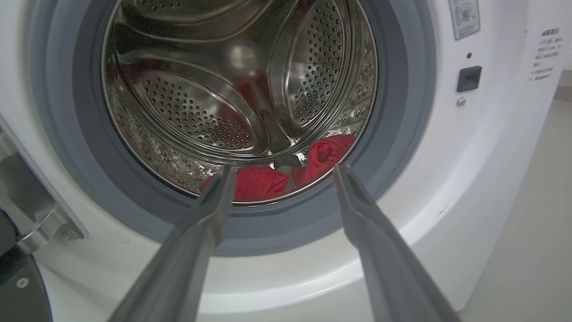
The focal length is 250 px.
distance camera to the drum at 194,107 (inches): 24.2
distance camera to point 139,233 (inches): 10.5
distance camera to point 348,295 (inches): 14.0
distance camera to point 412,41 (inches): 8.2
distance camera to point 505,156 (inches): 10.6
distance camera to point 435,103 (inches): 9.7
